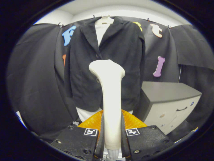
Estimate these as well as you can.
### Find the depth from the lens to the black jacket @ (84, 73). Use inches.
13.2 inches from the camera.

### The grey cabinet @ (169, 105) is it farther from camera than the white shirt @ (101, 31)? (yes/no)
no

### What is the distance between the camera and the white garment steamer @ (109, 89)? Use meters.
Estimated at 0.129 meters.

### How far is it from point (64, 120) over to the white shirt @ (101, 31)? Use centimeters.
They're about 138.6 centimeters apart.

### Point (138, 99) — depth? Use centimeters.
Approximately 32.3 centimeters.

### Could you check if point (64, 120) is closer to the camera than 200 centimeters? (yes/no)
yes

